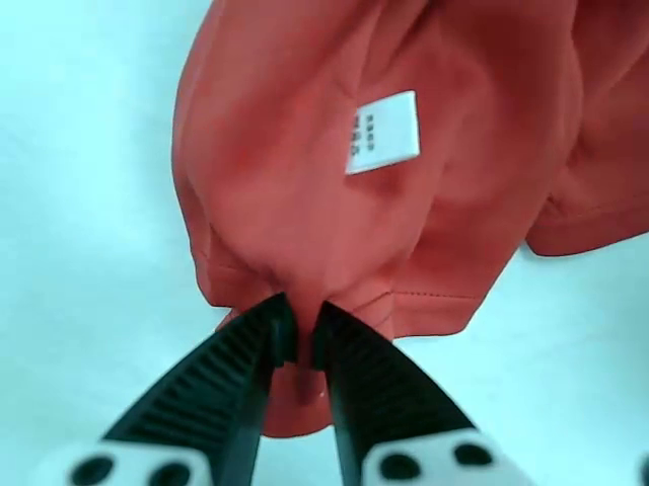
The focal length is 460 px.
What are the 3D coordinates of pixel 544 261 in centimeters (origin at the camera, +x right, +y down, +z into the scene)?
(9.1, 0.7, 18.9)

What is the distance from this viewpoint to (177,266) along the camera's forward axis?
197 mm

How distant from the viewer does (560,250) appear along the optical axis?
18.2 centimetres

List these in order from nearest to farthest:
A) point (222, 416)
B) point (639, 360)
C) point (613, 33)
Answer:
point (222, 416) < point (613, 33) < point (639, 360)

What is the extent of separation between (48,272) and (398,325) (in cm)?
15.2

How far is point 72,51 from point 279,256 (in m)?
0.114

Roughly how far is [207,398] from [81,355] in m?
0.156

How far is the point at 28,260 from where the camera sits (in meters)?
0.199

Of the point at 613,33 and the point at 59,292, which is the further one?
the point at 59,292

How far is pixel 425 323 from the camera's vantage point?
0.600 feet

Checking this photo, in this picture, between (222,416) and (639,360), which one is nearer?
(222,416)

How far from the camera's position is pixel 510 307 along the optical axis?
0.647ft

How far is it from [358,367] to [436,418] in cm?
2.3

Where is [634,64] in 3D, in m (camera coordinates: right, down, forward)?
(0.104, -0.061, 0.154)

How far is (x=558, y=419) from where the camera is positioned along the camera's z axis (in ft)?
0.713

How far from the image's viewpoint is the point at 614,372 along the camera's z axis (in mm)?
207

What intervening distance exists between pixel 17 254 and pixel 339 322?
0.156 metres

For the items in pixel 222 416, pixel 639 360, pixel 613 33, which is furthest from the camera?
pixel 639 360

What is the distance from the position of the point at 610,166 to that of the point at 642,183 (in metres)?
0.014

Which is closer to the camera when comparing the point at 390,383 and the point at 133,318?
the point at 390,383

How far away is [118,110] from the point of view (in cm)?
17.5

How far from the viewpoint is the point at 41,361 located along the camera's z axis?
218mm

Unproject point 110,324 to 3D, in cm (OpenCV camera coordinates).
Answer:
(-9.7, 3.7, 20.9)
